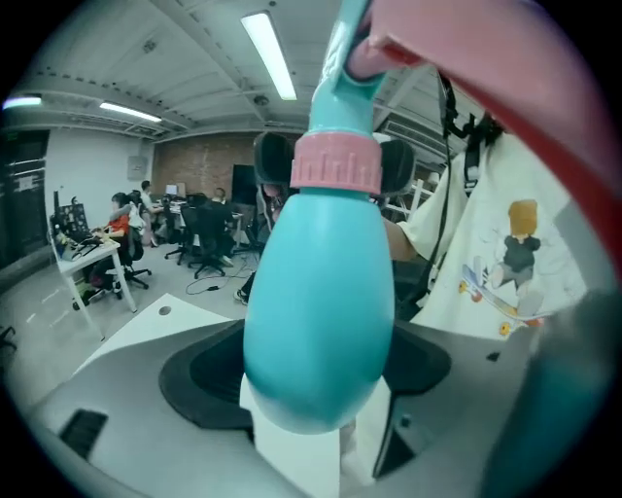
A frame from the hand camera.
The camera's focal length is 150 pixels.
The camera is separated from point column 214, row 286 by 1.79 m.
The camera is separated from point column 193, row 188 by 3.00 m.
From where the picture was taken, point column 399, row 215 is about 2.63 m away.
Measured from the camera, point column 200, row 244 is 1.71 m away.
